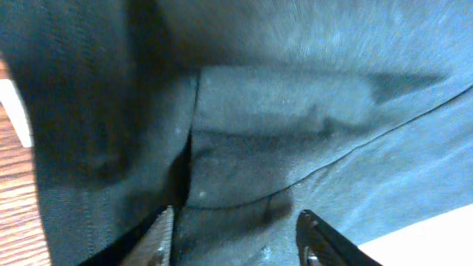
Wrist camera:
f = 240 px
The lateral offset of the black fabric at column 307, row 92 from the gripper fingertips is 3.8 centimetres to the right.
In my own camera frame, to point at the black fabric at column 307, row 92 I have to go up.
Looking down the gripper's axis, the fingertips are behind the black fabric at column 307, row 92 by 5.4 centimetres.
